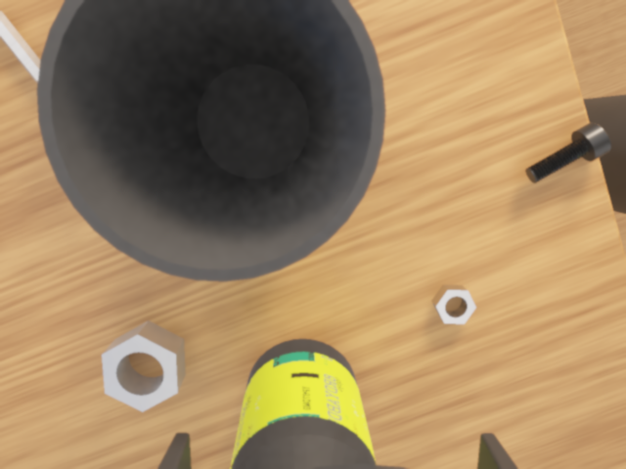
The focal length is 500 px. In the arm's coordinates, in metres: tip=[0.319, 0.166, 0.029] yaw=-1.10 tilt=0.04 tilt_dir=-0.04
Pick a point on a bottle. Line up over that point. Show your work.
Bottle: pixel (301, 410)
Going straight down, the gripper lands at: (321, 337)
Error right in the image ≈ -0.010 m
Error up in the image ≈ 0.001 m
Image right, in the arm's axes = (cos(yaw), sin(yaw)) = (cos(-1.10), sin(-1.10)) = (0.454, -0.891)
Image up, in the arm's axes = (-sin(yaw), cos(yaw)) = (0.891, 0.454)
Move = error right × image right + error up × image up = -0.010 × (0.454, -0.891) + 0.001 × (0.891, 0.454) = (-0.004, 0.009) m
New position = tip + move = (0.319, 0.166) + (-0.004, 0.009) = (0.315, 0.175) m
Distance to move = √((-0.004)² + 0.009²) = 0.010 m
Lined up already (within 0.02 m)? 0.010 < 0.02, so yes
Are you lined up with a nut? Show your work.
Nut: pixel (461, 311)
Going straight down, the gripper lands at: (321, 337)
Error right in the image ≈ 0.065 m
Error up in the image ≈ 0.015 m
Image right, in the arm's axes = (cos(yaw), sin(yaw)) = (cos(-1.10), sin(-1.10)) = (0.454, -0.891)
Image up, in the arm's axes = (-sin(yaw), cos(yaw)) = (0.891, 0.454)
Move = error right × image right + error up × image up = 0.065 × (0.454, -0.891) + 0.015 × (0.891, 0.454) = (0.043, -0.051) m
New position = tip + move = (0.319, 0.166) + (0.043, -0.051) = (0.362, 0.115) m
Distance to move = √(0.043² + (-0.051)²) = 0.067 m
Lined up (within 0.02 m)? 0.067 ≥ 0.02, so no
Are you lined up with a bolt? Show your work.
Bolt: pixel (581, 146)
Going straight down, the gripper lands at: (321, 337)
Error right in the image ≈ 0.109 m
Error up in the image ≈ 0.093 m
Image right, in the arm's axes = (cos(yaw), sin(yaw)) = (cos(-1.10), sin(-1.10)) = (0.454, -0.891)
Image up, in the arm's axes = (-sin(yaw), cos(yaw)) = (0.891, 0.454)
Move = error right × image right + error up × image up = 0.109 × (0.454, -0.891) + 0.093 × (0.891, 0.454) = (0.132, -0.055) m
New position = tip + move = (0.319, 0.166) + (0.132, -0.055) = (0.451, 0.111) m
Distance to move = √(0.132² + (-0.055)²) = 0.143 m
Lined up (within 0.02 m)? 0.143 ≥ 0.02, so no
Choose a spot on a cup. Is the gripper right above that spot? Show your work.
Cup: pixel (212, 127)
Going straight down, the gripper lands at: (321, 337)
Error right in the image ≈ -0.048 m
Error up in the image ≈ 0.097 m
Image right, in the arm's axes = (cos(yaw), sin(yaw)) = (cos(-1.10), sin(-1.10)) = (0.454, -0.891)
Image up, in the arm's axes = (-sin(yaw), cos(yaw)) = (0.891, 0.454)
Move = error right × image right + error up × image up = -0.048 × (0.454, -0.891) + 0.097 × (0.891, 0.454) = (0.065, 0.087) m
New position = tip + move = (0.319, 0.166) + (0.065, 0.087) = (0.384, 0.253) m
Distance to move = √(0.065² + 0.087²) = 0.109 m
Lined up (within 0.02 m)? 0.109 ≥ 0.02, so no
